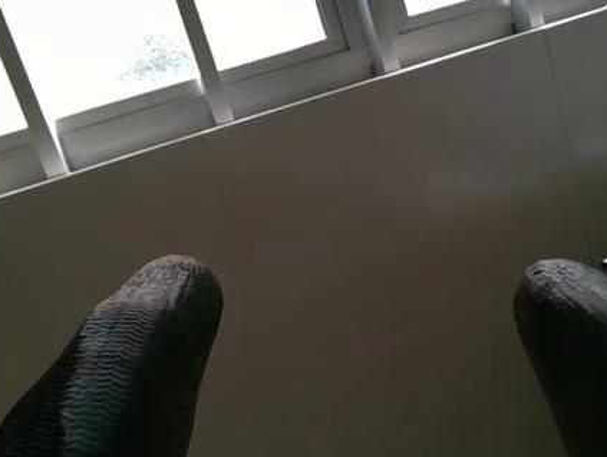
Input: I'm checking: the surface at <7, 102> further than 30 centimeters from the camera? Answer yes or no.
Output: Yes
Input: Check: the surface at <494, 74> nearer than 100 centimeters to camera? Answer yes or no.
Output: Yes
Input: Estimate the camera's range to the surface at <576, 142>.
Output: 63.1 centimeters
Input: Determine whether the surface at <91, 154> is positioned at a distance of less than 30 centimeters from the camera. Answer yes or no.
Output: No
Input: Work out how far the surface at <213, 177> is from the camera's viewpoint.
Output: 53.9 centimeters
